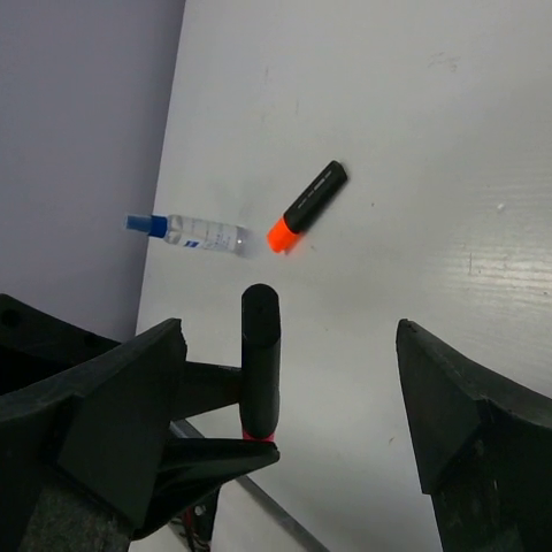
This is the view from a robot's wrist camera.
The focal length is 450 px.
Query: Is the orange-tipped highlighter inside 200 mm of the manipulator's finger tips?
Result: No
